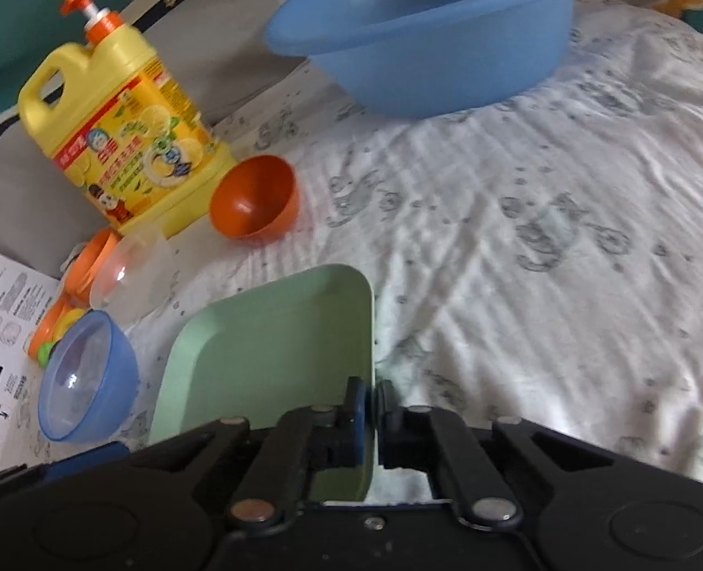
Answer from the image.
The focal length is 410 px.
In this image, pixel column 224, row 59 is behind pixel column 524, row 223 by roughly 217 mm.
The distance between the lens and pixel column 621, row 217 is 158 mm.
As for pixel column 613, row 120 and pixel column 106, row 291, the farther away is pixel column 106, row 291.
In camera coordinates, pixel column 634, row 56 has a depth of 212 mm.
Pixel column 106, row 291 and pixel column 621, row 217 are 382 mm apart.
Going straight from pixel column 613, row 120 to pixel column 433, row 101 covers 120 mm.
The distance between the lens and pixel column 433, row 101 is 256 mm.
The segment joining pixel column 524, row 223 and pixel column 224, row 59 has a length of 389 mm.
